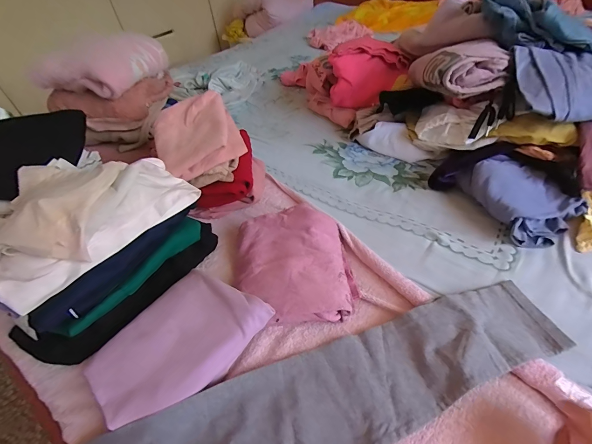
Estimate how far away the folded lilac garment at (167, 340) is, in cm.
41.4
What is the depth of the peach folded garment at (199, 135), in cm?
59.5
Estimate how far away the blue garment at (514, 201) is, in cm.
57.6
